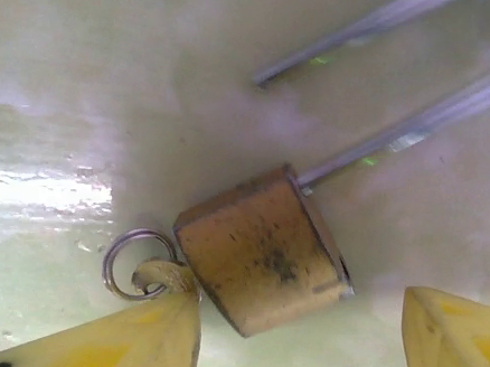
Q: For the gripper to line up with the padlock @ (261, 252), what vertical move in the gripper's frame is needed? Tell me briefly.
A: Just 0.7 in up.
Q: How far is the padlock @ (261, 252) displaced sideways from the gripper fingers? Tell me briefly.
A: Something like 0.3 in left.
Q: From where this photo was taken, how far away is the padlock @ (261, 252)? Tell me briefly.
A: Roughly 3.3 in.
